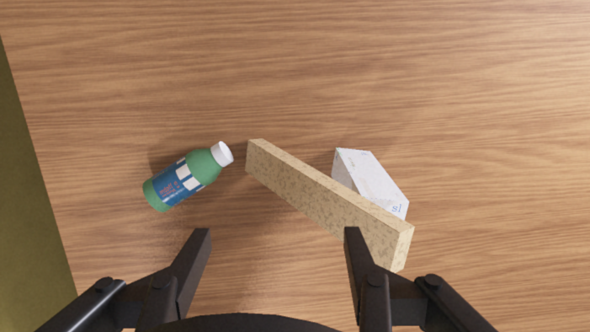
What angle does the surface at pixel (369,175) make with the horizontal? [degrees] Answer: 90 degrees
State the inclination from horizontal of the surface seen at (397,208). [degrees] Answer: 0 degrees
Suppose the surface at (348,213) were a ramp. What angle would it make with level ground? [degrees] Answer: 56 degrees
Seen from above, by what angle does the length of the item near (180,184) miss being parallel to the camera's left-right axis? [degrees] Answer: 32 degrees
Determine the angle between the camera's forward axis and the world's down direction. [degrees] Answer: 23 degrees
